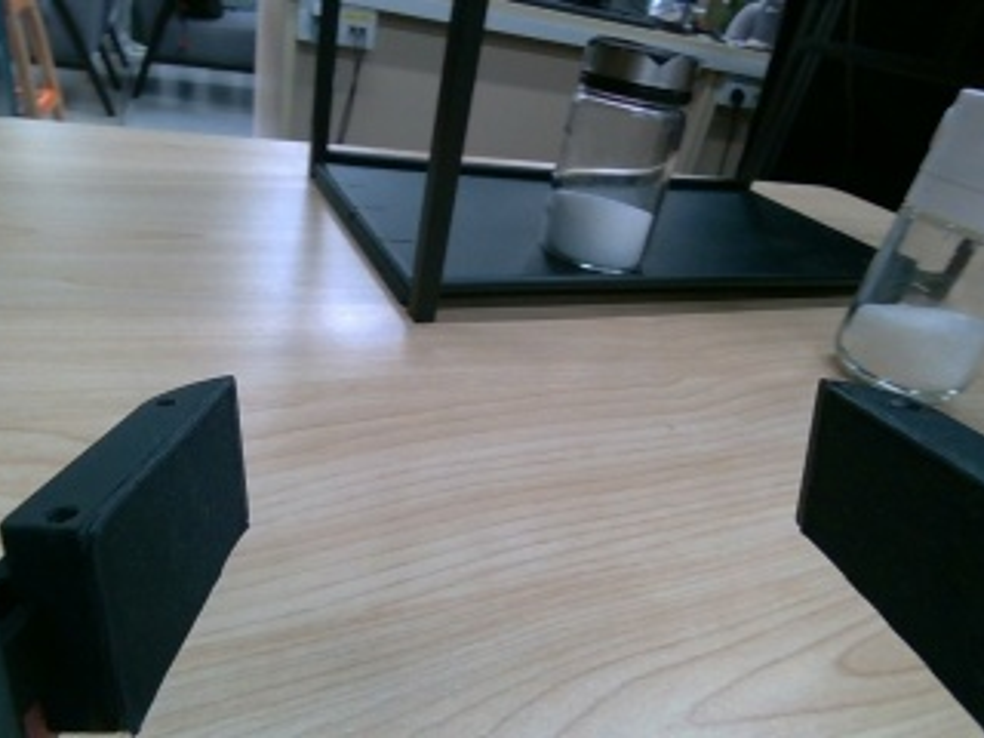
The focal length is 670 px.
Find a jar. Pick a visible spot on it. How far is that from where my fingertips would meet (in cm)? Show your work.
Where the fingertips would meet: at (521, 407), depth ≈ 11.2 cm
Jar: at (622, 139), depth ≈ 31.7 cm
Ahead = object depth - fingertip depth = 31.7 - 11.2 = 20.5 cm
Right of the fingertips ≈ 6.8 cm
Down from the fingertips ≈ -11.5 cm
Straight-line distance = sqrt(ahead^2 + right^2 + down^2) = sqrt(20.5^2 + 6.8^2 + (-11.5)^2) = 24.5 cm
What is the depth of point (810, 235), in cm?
49.5
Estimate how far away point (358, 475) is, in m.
0.20
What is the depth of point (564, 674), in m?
0.15
